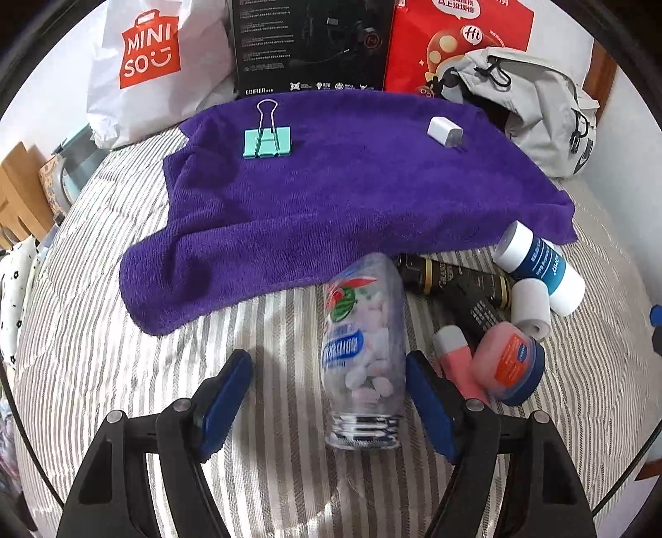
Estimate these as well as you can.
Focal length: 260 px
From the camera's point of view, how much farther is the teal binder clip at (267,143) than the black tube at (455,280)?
2.6 inches

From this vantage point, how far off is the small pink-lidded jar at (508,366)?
3.6 inches

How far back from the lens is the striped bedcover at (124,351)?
4.6 inches

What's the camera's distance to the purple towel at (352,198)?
6.8 inches

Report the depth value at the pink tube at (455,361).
4.4 inches

